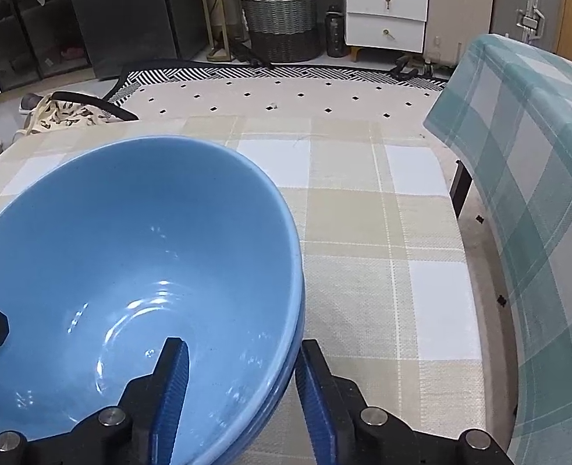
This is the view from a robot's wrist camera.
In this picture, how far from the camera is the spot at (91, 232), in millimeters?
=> From the viewpoint of this photo, the spot at (91, 232) is 179 mm away.
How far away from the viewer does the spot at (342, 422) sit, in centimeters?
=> Relative to the camera, the spot at (342, 422) sits at a depth of 7.4 cm.
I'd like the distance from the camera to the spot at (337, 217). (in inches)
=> From where the picture was taken, the spot at (337, 217) is about 11.0 in away.
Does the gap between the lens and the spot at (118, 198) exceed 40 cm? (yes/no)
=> no
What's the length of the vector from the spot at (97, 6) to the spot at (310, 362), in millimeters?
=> The direct distance between the spot at (97, 6) and the spot at (310, 362) works out to 1815 mm.
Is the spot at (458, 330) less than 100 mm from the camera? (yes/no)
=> no
